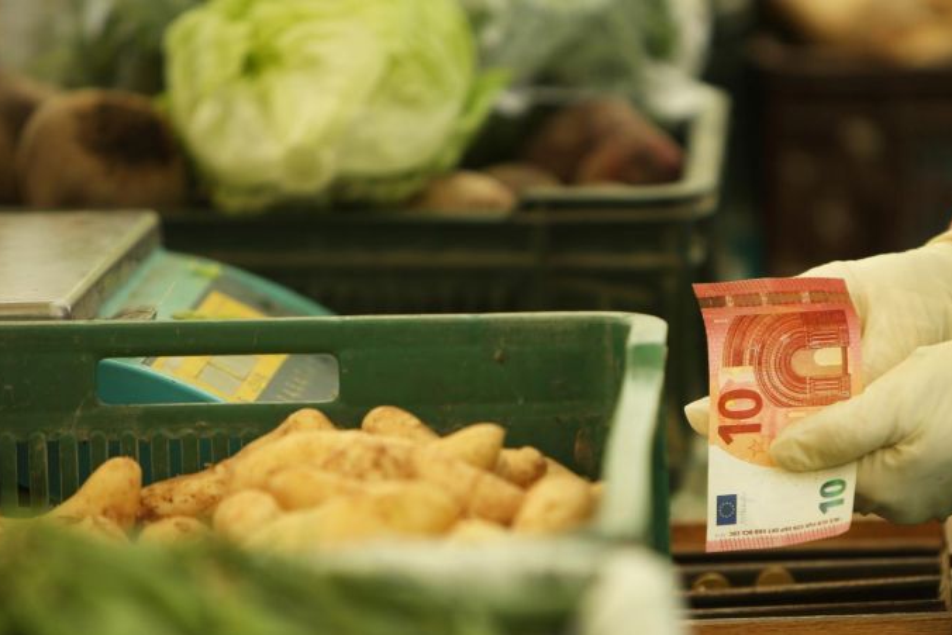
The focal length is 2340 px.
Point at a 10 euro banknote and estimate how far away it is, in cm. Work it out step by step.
Position in the image: (766, 397)
Edges: (766, 547), (782, 279)
Size in pixels = √((782 - 766)² + (547 - 279)²) = 268 px
Physical size ≈ 12.8 cm
Depth = focal length × physical size / size in pixels = 2340 × 12.8 / 268 = 111.8 cm
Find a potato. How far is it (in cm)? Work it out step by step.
Position in the image: (321, 456)
Edges: (228, 465), (411, 447)
Size in pixels = √((411 - 228)² + (465 - 447)²) = 184 px
Physical size ≈ 7.9 cm
Depth = focal length × physical size / size in pixels = 2340 × 7.9 / 184 = 100.5 cm
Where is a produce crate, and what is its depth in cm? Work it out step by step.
Position in the image: (500, 251)
Edges: (171, 247), (711, 242)
Size in pixels = √((711 - 171)² + (247 - 242)²) = 540 px
Physical size ≈ 37.2 cm
Depth = focal length × physical size / size in pixels = 2340 × 37.2 / 540 = 161.2 cm
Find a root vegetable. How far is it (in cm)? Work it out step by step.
Position in the image: (357, 521)
Edges: (247, 539), (452, 506)
Size in pixels = √((452 - 247)² + (539 - 506)²) = 208 px
Physical size ≈ 8.4 cm
Depth = focal length × physical size / size in pixels = 2340 × 8.4 / 208 = 94.5 cm
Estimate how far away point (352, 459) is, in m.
0.99
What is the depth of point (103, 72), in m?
1.84
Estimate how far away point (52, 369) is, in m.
1.07
